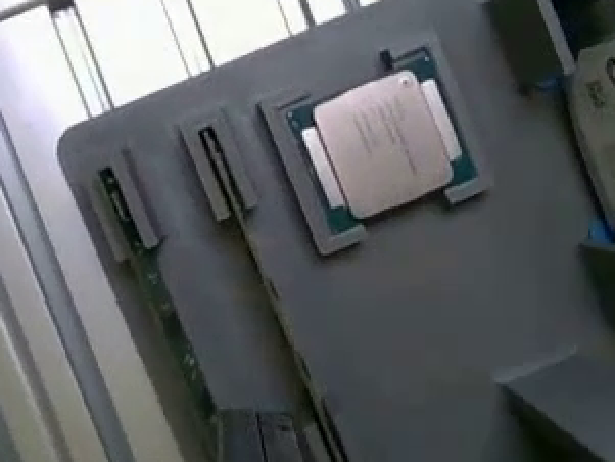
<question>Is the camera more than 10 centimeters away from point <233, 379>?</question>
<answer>yes</answer>
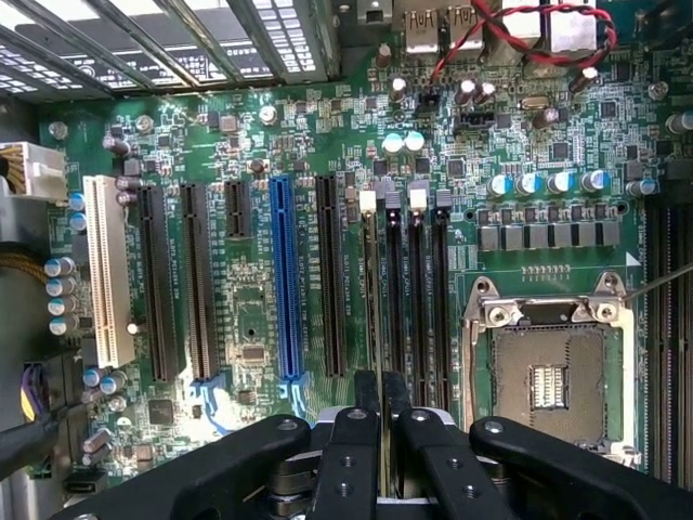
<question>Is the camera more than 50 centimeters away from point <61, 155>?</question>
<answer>no</answer>
